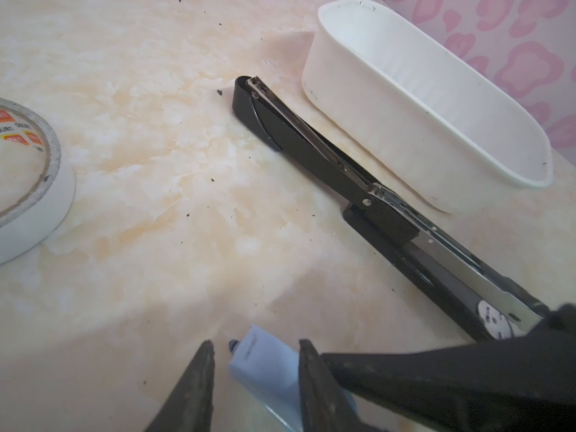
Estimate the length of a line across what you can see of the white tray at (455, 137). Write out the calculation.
Physical span ≈ 20.1 cm
Opposite edges: (319, 30), (519, 189)
Span in the image = √((519 − 319)² + (189 − 30)²) = 256 px
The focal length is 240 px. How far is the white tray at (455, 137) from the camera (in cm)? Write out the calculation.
Distance from the camera = focal length × physical span ÷ span in the image = 240 × 20.1 ÷ 256 = 18.8 cm
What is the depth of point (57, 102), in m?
0.175
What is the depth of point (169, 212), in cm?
16.0
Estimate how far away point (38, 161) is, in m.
0.150
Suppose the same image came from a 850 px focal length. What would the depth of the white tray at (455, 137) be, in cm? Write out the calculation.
Distance from the camera = focal length × physical span ÷ span in the image = 850 × 20.1 ÷ 256 = 66.7 cm
